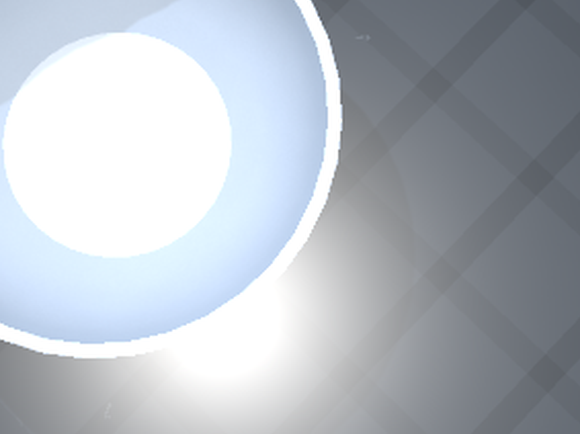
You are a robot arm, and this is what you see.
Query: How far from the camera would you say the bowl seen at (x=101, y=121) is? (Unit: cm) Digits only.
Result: 31.6
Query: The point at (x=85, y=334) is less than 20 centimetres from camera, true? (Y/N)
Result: N
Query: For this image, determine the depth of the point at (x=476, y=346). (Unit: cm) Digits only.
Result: 31.5
